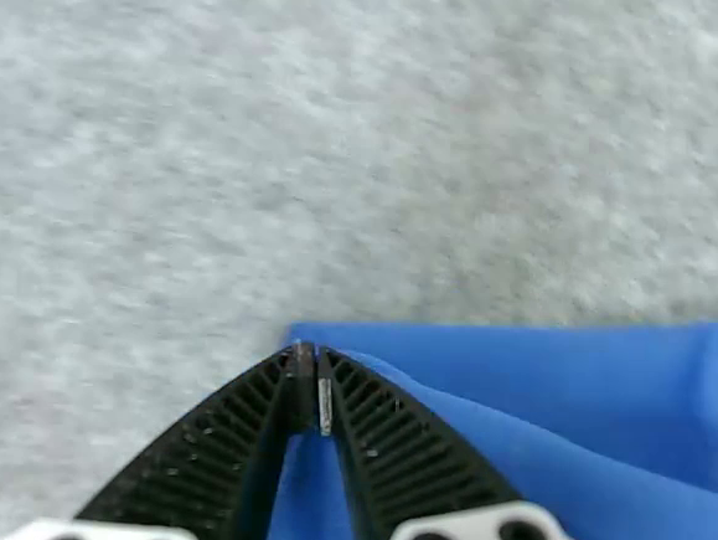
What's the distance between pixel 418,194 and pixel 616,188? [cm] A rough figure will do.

6 centimeters

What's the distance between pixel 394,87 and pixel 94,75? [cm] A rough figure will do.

7 centimeters

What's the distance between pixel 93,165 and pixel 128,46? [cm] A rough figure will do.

3 centimeters

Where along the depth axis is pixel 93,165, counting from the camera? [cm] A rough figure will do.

13 centimeters

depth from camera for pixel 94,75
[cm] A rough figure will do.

13 centimeters

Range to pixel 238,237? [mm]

136 millimeters

